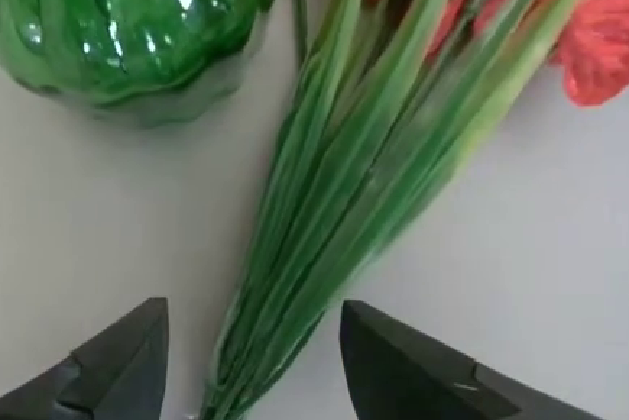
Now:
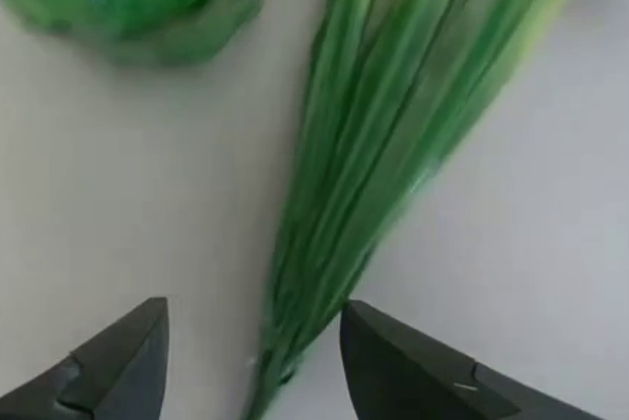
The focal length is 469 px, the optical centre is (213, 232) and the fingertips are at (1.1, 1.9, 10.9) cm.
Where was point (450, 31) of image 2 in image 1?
[398, 138]
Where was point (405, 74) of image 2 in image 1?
[358, 171]
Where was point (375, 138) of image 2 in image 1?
[326, 222]
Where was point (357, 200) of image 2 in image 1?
[306, 276]
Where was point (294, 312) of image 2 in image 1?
[240, 372]
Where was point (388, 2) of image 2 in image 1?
[347, 106]
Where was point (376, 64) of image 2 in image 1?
[335, 156]
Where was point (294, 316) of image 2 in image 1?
[239, 376]
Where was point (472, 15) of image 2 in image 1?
[419, 126]
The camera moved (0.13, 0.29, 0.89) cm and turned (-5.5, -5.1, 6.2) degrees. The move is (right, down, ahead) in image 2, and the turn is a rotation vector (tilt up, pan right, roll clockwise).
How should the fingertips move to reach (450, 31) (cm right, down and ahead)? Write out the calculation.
In image 1: (398, 138)
Lens distortion: small
Corrected for the turn = (398, 138) rotated by (5.5, 5.1, -6.2) degrees = (439, 62)
Shift in y = 62 - 31 = 31 px
Pixels from centre = 62 - 232 = -170 px
Depth = (focal length * move down - pixels from centre * move ahead) / shift = (469 * 0.29 - (-170) * 0.89) / 31 = (136.01 - (-151.3)) / 31 = 287.31 / 31 = 9.3 cm
Right of the camera = (x - centre x) * depth / focal length = (450 - 213) * 9.3 / 469 = 4.7 cm
Down from the camera = (y - centre y) * depth / focal length = (31 - 232) * 9.3 / 469 = -4.0 cm
Offset = (right, down, depth) - fingertips = (4.7, -4.0, 9.3) - (1.1, 1.9, 10.9) = (3.6, -5.9, -1.6) cm
Between the fingers? no
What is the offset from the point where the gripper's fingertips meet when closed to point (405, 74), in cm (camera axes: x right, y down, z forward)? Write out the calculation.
In image 1: (358, 171)
Lens distortion: small
Corrected for the turn = (358, 171) rotated by (5.5, 5.1, -6.2) degrees = (398, 103)
Shift in y = 103 - 74 = 29 px
Pixels from centre = 103 - 232 = -129 px
Depth = (focal length * move down - pixels from centre * move ahead) / shift = (469 * 0.29 - (-129) * 0.89) / 29 = (136.01 - (-114.81)) / 29 = 250.82 / 29 = 8.6 cm
Right of the camera = (x - centre x) * depth / focal length = (405 - 213) * 8.6 / 469 = 3.5 cm
Down from the camera = (y - centre y) * depth / focal length = (74 - 232) * 8.6 / 469 = -2.9 cm
Offset = (right, down, depth) - fingertips = (3.5, -2.9, 8.6) - (1.1, 1.9, 10.9) = (2.4, -4.8, -2.3) cm
Between the fingers? no
